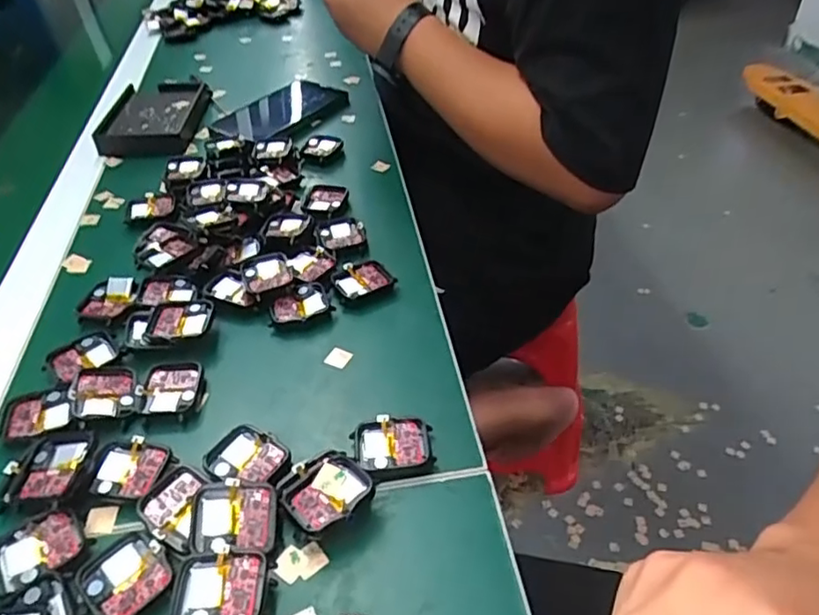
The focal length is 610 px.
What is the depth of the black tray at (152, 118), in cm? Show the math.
Endpoints: (98, 153), (207, 85)
Physical size ≈ 14.4 cm
Size in pixels = √((207 − 98)² + (153 − 85)²) = 128 px
Distance = focal length × physical size ÷ size in pixels = 610 × 14.4 ÷ 128 = 68.6 cm
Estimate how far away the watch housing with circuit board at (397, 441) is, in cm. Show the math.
Endpoints: (353, 445), (431, 444)
Physical size ≈ 4.6 cm
Size in pixels = √((431 − 353)² + (445 − 444)²) = 78 px
Distance = focal length × physical size ÷ size in pixels = 610 × 4.6 ÷ 78 = 36.0 cm
